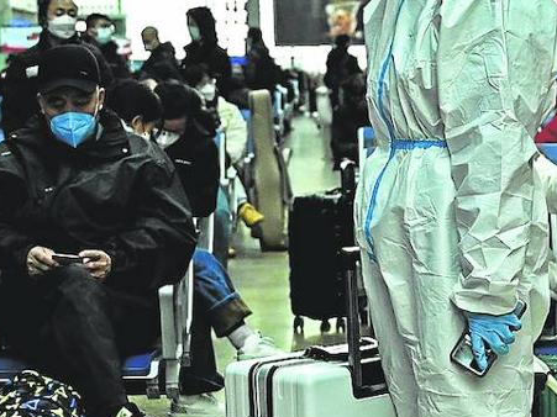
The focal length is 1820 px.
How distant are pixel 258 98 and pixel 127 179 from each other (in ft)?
24.9

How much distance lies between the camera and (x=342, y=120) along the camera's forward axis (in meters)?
15.9

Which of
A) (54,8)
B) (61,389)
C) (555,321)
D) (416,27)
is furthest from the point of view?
(54,8)

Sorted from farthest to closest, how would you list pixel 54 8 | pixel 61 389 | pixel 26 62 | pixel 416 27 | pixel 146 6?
1. pixel 146 6
2. pixel 54 8
3. pixel 26 62
4. pixel 61 389
5. pixel 416 27

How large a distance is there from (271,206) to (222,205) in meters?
3.03

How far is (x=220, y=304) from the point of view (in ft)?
22.3

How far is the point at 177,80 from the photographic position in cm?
1083

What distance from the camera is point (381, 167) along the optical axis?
3.63m

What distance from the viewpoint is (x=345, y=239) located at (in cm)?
854

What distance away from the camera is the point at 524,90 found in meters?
3.50

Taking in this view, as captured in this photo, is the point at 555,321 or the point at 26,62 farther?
the point at 26,62

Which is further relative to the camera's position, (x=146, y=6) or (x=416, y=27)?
(x=146, y=6)

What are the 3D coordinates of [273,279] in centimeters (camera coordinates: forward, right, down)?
(1132, -3, 44)

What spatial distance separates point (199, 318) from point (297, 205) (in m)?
1.94

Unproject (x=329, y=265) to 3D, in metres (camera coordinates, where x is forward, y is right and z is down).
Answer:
(8.67, 0.24, 0.27)

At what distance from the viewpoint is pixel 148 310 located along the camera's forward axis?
18.9 feet

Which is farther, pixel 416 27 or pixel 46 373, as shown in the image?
pixel 46 373

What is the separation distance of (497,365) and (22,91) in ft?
9.71

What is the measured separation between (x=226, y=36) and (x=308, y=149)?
35137 millimetres

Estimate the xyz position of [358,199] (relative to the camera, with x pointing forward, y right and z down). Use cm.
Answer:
(373, 16, -2)

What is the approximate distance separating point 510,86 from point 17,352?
2.66 m

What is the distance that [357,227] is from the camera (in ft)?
12.2

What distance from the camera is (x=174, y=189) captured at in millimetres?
5863
